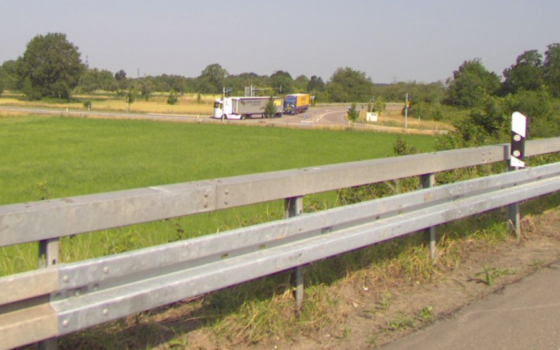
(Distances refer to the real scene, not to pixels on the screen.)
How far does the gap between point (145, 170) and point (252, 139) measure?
31.9 metres

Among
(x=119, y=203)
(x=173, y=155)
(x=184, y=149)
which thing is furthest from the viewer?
(x=184, y=149)

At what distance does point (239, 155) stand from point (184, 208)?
28.2m

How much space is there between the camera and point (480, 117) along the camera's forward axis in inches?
1125

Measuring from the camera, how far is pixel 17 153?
179 feet

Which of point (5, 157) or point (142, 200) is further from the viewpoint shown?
point (5, 157)

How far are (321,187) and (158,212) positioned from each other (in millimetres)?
15100

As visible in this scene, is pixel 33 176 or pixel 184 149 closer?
pixel 33 176

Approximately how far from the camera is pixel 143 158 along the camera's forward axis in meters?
55.8

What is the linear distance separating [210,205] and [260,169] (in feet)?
53.9

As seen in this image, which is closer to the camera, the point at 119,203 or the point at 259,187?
the point at 119,203

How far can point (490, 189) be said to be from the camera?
6.58m

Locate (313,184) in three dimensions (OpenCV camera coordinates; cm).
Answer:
(218, 60, 4667)

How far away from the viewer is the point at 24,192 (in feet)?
118

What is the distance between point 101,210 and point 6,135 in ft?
142

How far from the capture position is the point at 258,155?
6321cm

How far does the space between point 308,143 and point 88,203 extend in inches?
1829

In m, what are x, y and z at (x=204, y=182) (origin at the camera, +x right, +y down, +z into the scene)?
(-5.08, 0.52, 42.81)

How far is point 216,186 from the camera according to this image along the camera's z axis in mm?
42428

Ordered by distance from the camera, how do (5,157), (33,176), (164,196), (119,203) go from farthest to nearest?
(5,157) > (33,176) > (164,196) > (119,203)

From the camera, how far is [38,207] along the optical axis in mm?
32942

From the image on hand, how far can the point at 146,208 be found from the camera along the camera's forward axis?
34.5 m

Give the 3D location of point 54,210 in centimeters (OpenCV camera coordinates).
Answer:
(-1166, 190, 3216)
